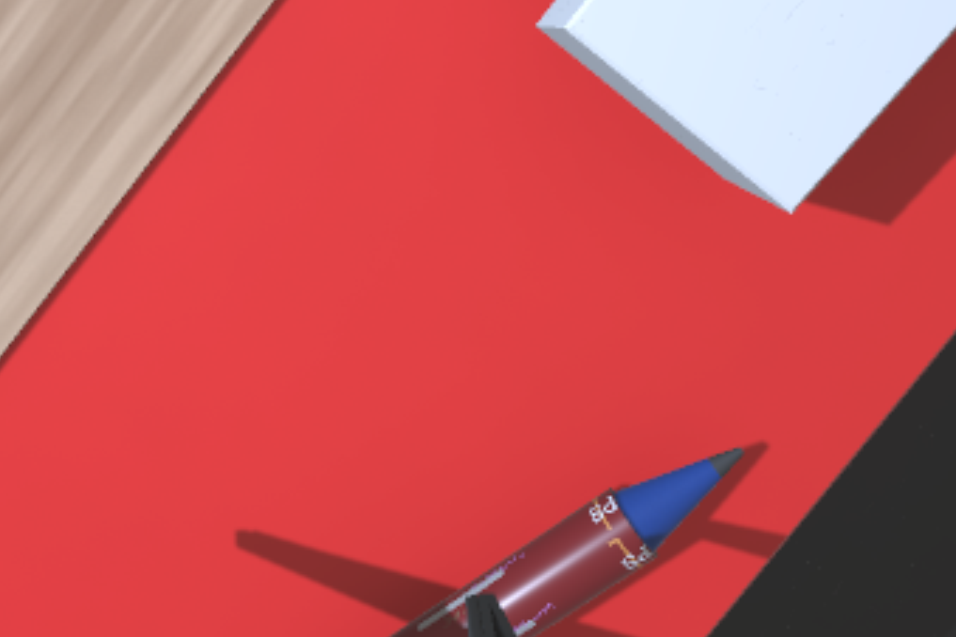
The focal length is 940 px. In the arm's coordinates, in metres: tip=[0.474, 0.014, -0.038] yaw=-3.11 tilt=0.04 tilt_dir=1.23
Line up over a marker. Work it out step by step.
Marker: pixel (525, 596)
Spot straight below the gripper: (237, 453)
Offset right in the image ≈ 0.064 m
Offset up in the image ≈ -0.028 m
Image right, in the arm's axes = (cos(yaw), sin(yaw)) = (cos(-3.11), sin(-3.11)) = (-1.000, -0.032)
Image up, in the arm's axes = (-sin(yaw), cos(yaw)) = (0.032, -1.000)
Move = offset right · image right + offset up · image up = 0.064 · (-1.000, -0.032) + (-0.028) · (0.032, -1.000) = (-0.065, 0.026) m
Target = tip + move = (0.474, 0.014) + (-0.065, 0.026) = (0.409, 0.040) m
Distance to move = √((-0.065)² + 0.026²) = 0.070 m
Already lined up (within 0.02 m)? 0.070 ≥ 0.02, so no
